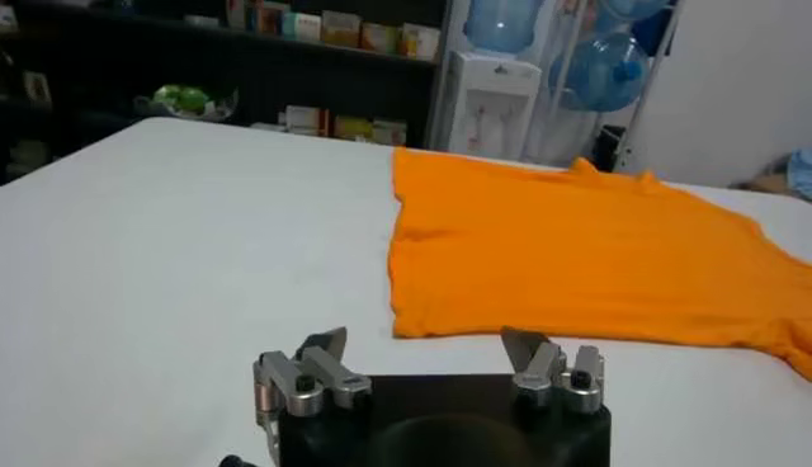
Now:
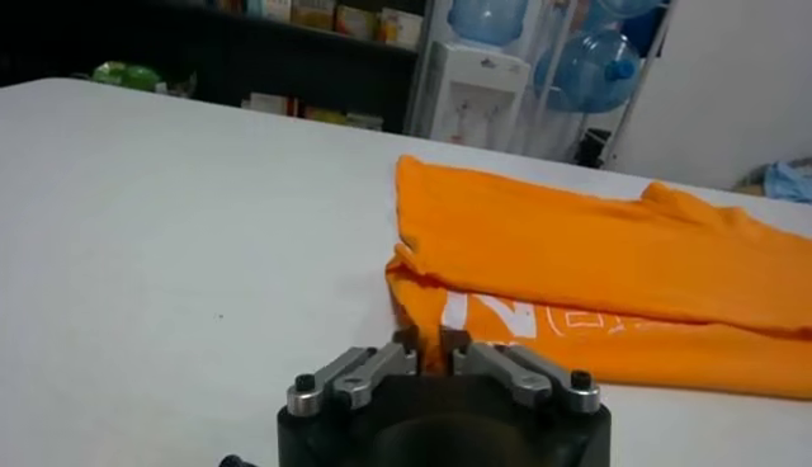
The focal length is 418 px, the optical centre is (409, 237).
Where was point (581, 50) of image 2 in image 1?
[591, 53]
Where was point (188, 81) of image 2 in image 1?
[231, 97]
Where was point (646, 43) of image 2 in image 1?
[654, 44]
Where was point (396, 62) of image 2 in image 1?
[417, 74]
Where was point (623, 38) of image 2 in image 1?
[631, 40]
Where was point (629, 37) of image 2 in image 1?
[638, 38]
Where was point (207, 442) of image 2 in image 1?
[298, 343]
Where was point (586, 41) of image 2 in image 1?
[596, 44]
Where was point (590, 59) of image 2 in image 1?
[599, 61]
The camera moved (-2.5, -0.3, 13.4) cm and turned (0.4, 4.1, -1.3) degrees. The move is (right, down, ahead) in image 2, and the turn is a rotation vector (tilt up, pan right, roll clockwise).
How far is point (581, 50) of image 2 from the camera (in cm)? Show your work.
Same point in image 1: (591, 53)
Lens distortion: small
Corrected for the turn = (591, 53) rotated by (-0.4, -4.1, 1.3) degrees = (560, 65)
Parallax in x = 560 − 581 = -21 px
Pixels from centre = 560 − 409 = 151 px
Depth = (focal length × move right − pixels from centre × move ahead) ÷ parallax = (418 × (-2.5) − 151 × 13.4) ÷ (-21) = (-1045 − 2023.4) ÷ (-21) = -3068.4 ÷ (-21) = 146.1 cm
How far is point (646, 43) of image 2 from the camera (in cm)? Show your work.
Same point in image 1: (654, 44)
Lens distortion: small
Corrected for the turn = (654, 44) rotated by (-0.4, -4.1, 1.3) degrees = (619, 60)
Parallax in x = 619 − 646 = -27 px
Pixels from centre = 619 − 409 = 210 px
Depth = (focal length × move right − pixels from centre × move ahead) ÷ parallax = (418 × (-2.5) − 210 × 13.4) ÷ (-27) = (-1045 − 2814) ÷ (-27) = -3859 ÷ (-27) = 142.9 cm
